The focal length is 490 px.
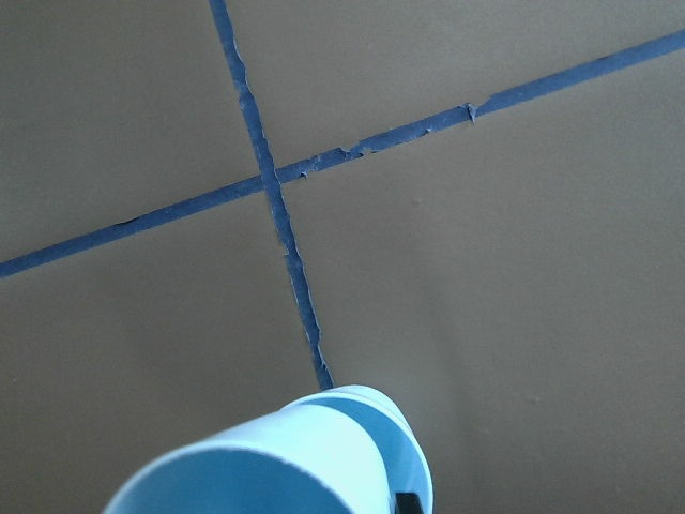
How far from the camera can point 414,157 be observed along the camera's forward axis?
0.291 metres

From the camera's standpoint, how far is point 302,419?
19.8cm

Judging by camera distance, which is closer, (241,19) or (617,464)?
(617,464)

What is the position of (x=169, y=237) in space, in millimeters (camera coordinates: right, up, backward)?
(-108, 11, -309)

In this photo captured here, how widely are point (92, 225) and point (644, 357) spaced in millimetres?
337

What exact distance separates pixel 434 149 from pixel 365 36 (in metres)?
0.082

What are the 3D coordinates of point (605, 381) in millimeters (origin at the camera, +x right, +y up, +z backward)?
(143, -69, -269)

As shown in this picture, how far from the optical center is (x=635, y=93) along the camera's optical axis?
0.276m

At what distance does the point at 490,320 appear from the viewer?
0.279 metres

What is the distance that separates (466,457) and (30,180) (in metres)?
0.324

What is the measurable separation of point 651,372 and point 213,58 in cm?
31.5

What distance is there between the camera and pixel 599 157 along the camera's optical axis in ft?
0.908

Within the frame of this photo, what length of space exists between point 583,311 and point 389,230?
117 millimetres

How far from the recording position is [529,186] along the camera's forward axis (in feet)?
0.921

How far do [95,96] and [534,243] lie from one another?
0.291 meters

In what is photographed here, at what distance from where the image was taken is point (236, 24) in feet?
1.020

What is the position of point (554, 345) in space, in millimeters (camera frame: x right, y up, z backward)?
(118, -50, -274)

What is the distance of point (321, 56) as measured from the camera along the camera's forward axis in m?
0.303

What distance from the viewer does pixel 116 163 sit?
318 mm

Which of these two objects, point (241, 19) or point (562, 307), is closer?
point (562, 307)
